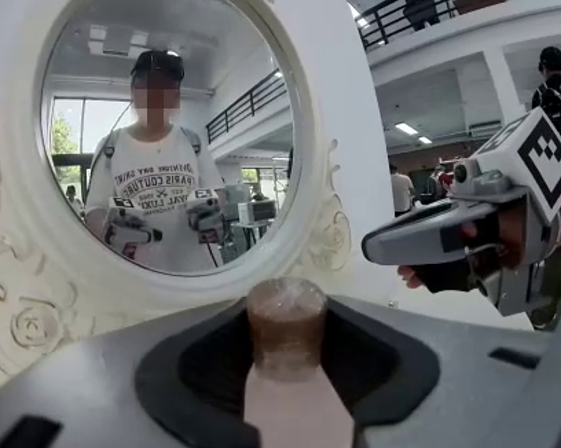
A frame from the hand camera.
**Question:** Between the small container located at [289, 327] and the point at [319, 160], what's the distance (metres)? Just the number.
**Answer:** 0.392

**Question:** Where along the depth axis is the small container located at [289, 327], counting from the camera (metres)? Just the number.
**Answer:** 0.089

**Question:** closest to cam between the point at [118, 161] and the point at [294, 305]?
**Answer:** point at [294, 305]

**Question:** For this image, determine the depth of the point at [395, 74]. Use metres. Just the number.
**Answer:** 2.079

**Question:** how far away is the point at [286, 352] from the camera in this shot
Use metres. Just the number.
**Answer:** 0.095

**Question:** I want to know how far the point at [319, 160] is from the camera. Use metres. Just the number.
**Answer:** 0.426

